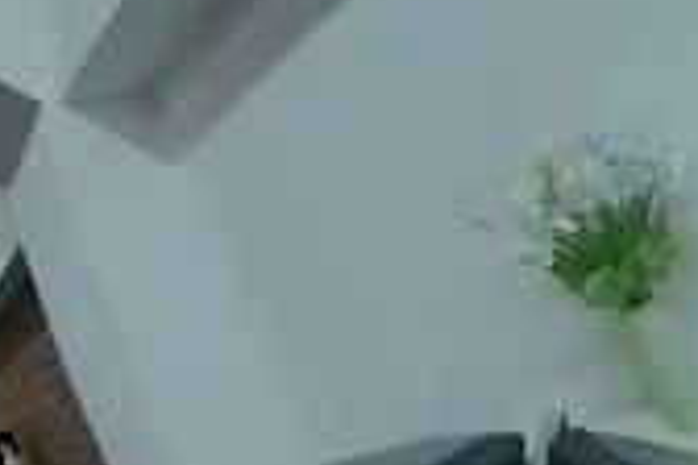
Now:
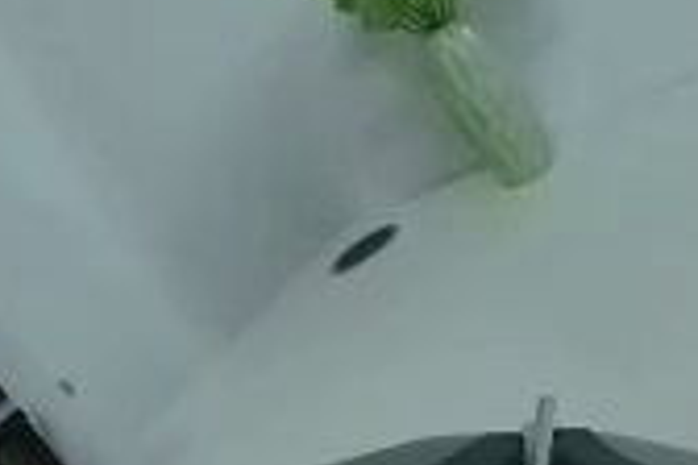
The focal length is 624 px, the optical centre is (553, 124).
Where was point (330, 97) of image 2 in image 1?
[521, 330]
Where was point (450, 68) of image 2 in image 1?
[646, 341]
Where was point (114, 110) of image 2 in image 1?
[310, 300]
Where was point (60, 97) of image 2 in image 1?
[256, 277]
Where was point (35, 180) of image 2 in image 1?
[218, 342]
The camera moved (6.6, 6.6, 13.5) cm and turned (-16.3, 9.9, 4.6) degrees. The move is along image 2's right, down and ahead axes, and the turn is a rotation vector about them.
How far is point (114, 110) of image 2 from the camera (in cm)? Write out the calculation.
Match in image 1: (310, 300)
Lens distortion: too large to triangulate
Depth by eye ≈ 70.6 cm
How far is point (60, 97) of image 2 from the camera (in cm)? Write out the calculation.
Match in image 1: (256, 277)
Lens distortion: too large to triangulate
Depth by eye ≈ 74.1 cm
